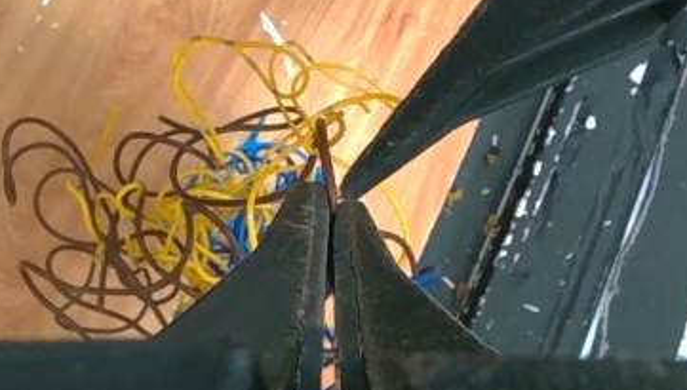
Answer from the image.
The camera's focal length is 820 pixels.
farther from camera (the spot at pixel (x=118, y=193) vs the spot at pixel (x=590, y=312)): The spot at pixel (x=590, y=312)
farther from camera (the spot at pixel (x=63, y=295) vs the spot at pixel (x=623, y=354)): The spot at pixel (x=623, y=354)
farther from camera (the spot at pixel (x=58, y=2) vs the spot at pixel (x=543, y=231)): The spot at pixel (x=543, y=231)
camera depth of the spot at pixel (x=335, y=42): 40.0 centimetres
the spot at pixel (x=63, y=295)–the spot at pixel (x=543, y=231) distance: 23.8 centimetres
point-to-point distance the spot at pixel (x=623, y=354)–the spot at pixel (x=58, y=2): 33.1 centimetres
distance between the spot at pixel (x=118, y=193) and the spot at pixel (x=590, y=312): 24.7 centimetres
